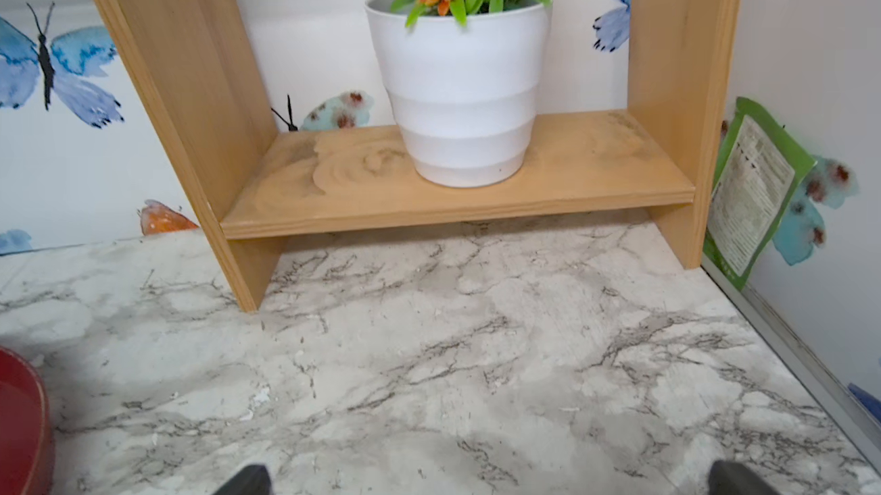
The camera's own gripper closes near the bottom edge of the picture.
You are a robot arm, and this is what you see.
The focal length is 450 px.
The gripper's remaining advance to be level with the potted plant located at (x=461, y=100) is 9 inches.
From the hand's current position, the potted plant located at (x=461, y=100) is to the left.
